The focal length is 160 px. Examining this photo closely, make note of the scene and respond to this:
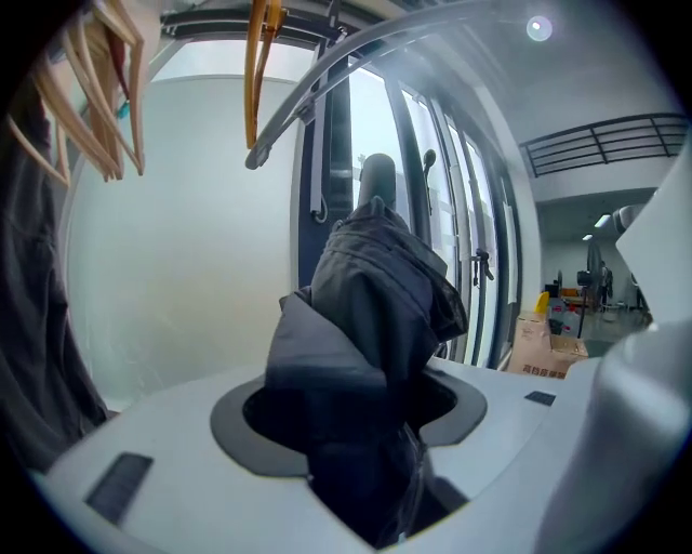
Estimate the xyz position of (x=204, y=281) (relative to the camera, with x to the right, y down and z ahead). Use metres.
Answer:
(-0.341, 0.013, 0.319)

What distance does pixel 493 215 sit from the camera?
3.581 ft

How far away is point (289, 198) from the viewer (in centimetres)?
40.5

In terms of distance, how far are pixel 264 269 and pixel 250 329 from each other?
0.515ft

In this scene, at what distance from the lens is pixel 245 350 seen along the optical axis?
363mm

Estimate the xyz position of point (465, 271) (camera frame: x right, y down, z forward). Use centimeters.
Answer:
(57.9, -2.7, 69.9)

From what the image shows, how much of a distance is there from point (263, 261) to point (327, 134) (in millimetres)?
379

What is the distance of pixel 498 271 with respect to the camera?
1.127m

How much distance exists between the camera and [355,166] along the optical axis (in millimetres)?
479

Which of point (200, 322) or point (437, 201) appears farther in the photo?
point (437, 201)

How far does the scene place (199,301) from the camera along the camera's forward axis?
0.313 metres

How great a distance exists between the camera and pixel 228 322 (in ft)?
1.132

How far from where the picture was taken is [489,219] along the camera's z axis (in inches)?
40.13

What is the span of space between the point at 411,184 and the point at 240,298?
41.9 cm

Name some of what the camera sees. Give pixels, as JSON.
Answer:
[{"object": "dark umbrella fabric", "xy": [368, 326]}]

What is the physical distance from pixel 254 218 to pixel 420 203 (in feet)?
1.248

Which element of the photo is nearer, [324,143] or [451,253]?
[324,143]

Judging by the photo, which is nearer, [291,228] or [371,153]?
[291,228]
